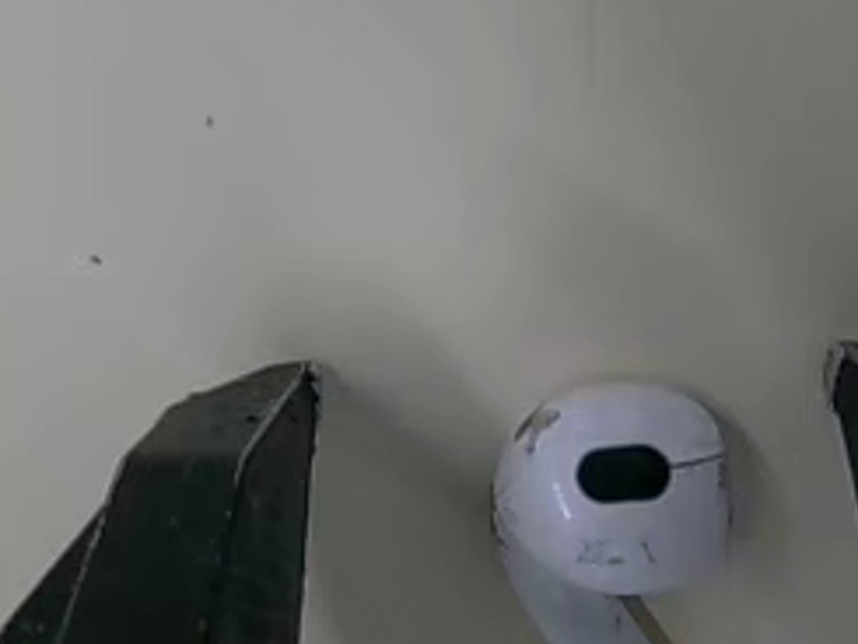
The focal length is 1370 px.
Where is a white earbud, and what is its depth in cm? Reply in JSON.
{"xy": [614, 470], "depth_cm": 10.0}
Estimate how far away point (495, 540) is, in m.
0.107
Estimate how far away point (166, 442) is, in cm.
8.4
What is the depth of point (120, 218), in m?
0.103
